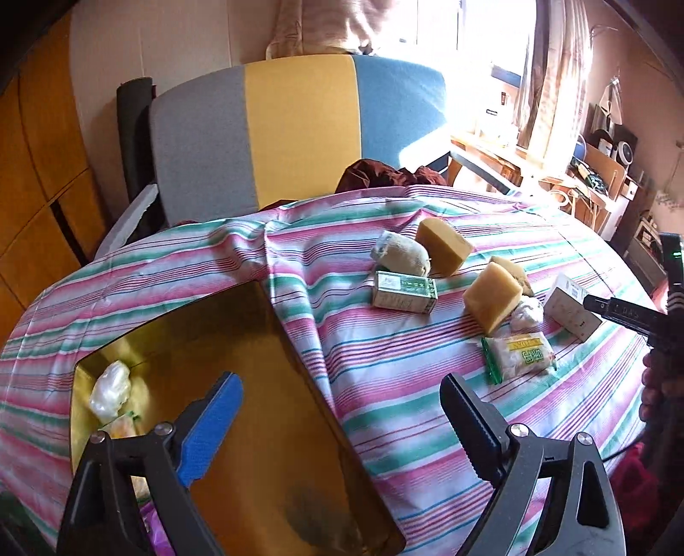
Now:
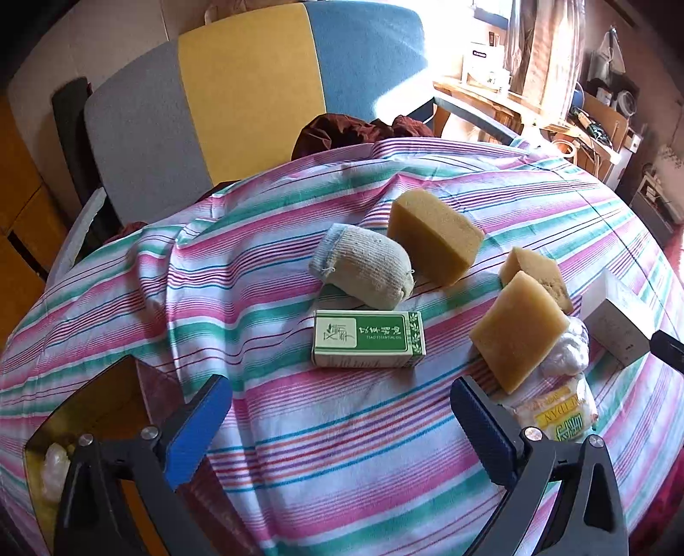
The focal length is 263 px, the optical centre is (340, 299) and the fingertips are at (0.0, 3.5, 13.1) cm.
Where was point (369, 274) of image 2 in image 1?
[406, 257]
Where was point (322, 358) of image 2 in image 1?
[380, 296]
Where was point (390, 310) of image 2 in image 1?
[418, 276]
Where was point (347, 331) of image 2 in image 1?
[395, 281]
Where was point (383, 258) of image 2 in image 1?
[414, 250]
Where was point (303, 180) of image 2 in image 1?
[358, 205]
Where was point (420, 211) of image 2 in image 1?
[435, 229]
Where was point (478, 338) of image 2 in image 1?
[468, 296]
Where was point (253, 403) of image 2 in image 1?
[332, 323]
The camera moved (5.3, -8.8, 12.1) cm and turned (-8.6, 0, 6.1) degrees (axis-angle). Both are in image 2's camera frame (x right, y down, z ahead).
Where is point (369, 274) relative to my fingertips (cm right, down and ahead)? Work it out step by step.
In image 1: (406, 257)
Lens distortion: small
Corrected for the turn = (406, 257) rotated by (8.6, 0, -6.1) degrees = (401, 208)
Disparity in y = 208 - 274 = -66 px
Pixels from centre = 208 - 299 = -91 px
Depth = (focal length * move down - pixels from centre * move ahead) / disparity = (263 * (-8.8) - (-91) * 12.1) / (-66) = (-2314.4 - (-1101.1)) / (-66) = -1213.3 / (-66) = 18.4 cm
Right of the camera = (x - centre x) * depth / focal length = (369 - 340) * 18.4 / 263 = 2.0 cm
Down from the camera = (y - centre y) * depth / focal length = (274 - 299) * 18.4 / 263 = -1.7 cm
From the fingertips = (right, down, depth) - fingertips = (2.0, -1.7, 18.4) - (0.0, 3.5, 13.1) = (2.0, -5.2, 5.3) cm
Would the fingertips close on that exact spot? no
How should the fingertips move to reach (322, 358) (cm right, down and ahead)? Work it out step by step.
In image 1: (380, 296)
Lens distortion: small
Corrected for the turn = (380, 296) rotated by (8.6, 0, -6.1) degrees = (378, 252)
Disparity in y = 252 - 358 = -106 px
Pixels from centre = 252 - 299 = -47 px
Depth = (focal length * move down - pixels from centre * move ahead) / disparity = (263 * (-8.8) - (-47) * 12.1) / (-106) = (-2314.4 - (-568.7)) / (-106) = -1745.7 / (-106) = 16.5 cm
Right of the camera = (x - centre x) * depth / focal length = (322 - 340) * 16.5 / 263 = -1.1 cm
Down from the camera = (y - centre y) * depth / focal length = (358 - 299) * 16.5 / 263 = 3.7 cm
From the fingertips = (right, down, depth) - fingertips = (-1.1, 3.7, 16.5) - (0.0, 3.5, 13.1) = (-1.1, 0.2, 3.4) cm
Would the fingertips close on that exact spot? no
